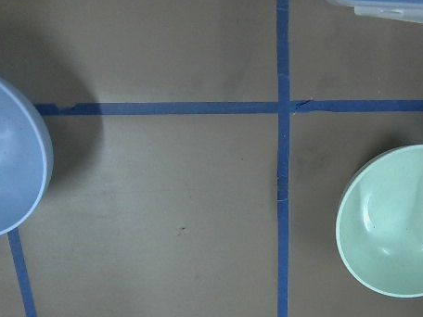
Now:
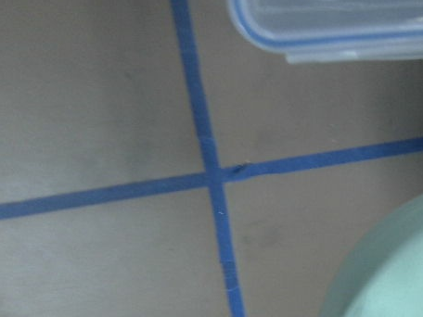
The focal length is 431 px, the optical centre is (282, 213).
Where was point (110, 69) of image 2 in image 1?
[225, 14]
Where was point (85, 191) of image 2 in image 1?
[190, 102]
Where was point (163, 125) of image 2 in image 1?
[254, 61]
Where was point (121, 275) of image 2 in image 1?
[203, 174]
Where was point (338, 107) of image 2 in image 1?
[385, 65]
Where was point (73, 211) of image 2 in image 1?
[179, 117]
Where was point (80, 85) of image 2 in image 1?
[202, 23]
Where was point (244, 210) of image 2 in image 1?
[302, 137]
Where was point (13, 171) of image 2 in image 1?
[144, 79]
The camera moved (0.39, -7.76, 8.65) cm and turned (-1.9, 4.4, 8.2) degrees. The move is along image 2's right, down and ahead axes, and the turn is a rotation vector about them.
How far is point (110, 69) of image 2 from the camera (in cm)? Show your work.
In image 1: (225, 14)
Lens distortion: small
Corrected for the turn = (225, 14) rotated by (1.9, -4.4, -8.2) degrees = (160, 6)
Shift in y = 6 - 69 = -63 px
Pixels from centre = 6 - 213 = -207 px
Depth = (focal length * move down - pixels from centre * move ahead) / shift = (431 * (-7.76) - (-207) * 8.65) / (-63) = (-3344.56 - (-1790.55)) / (-63) = -1554.01 / (-63) = 24.7 cm
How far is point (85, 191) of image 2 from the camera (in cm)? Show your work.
In image 1: (190, 102)
Lens distortion: small
Corrected for the turn = (190, 102) rotated by (1.9, -4.4, -8.2) degrees = (137, 101)
Shift in y = 101 - 191 = -90 px
Pixels from centre = 101 - 213 = -112 px
Depth = (focal length * move down - pixels from centre * move ahead) / shift = (431 * (-7.76) - (-112) * 8.65) / (-90) = (-3344.56 - (-968.8)) / (-90) = -2375.76 / (-90) = 26.4 cm
